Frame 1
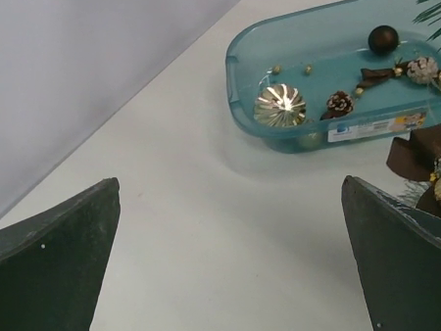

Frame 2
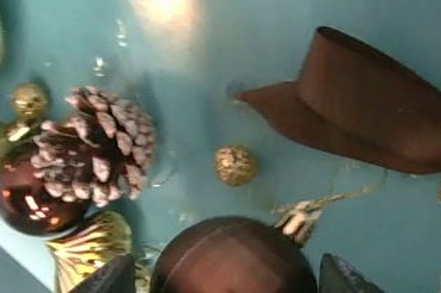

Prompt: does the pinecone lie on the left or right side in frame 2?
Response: left

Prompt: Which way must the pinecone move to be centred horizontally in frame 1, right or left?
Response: left

